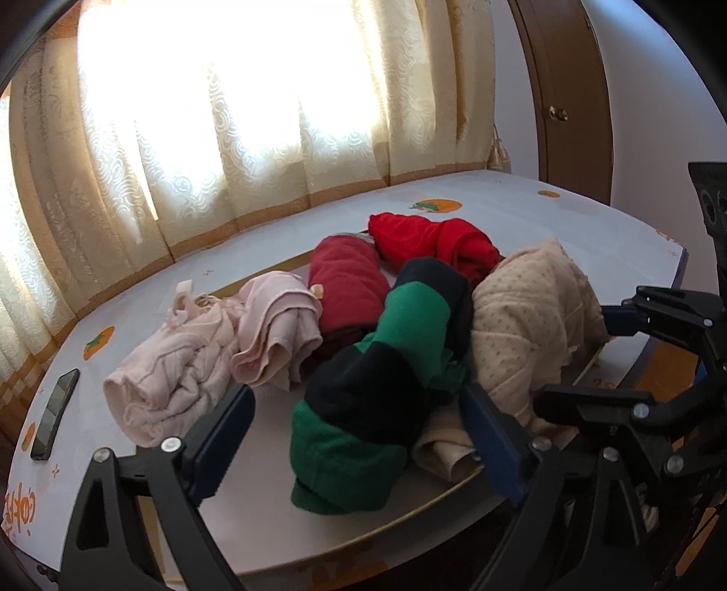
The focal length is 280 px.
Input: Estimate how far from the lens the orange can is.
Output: No orange can in view, so I can't say.
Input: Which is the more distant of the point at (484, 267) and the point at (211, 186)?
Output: The point at (211, 186).
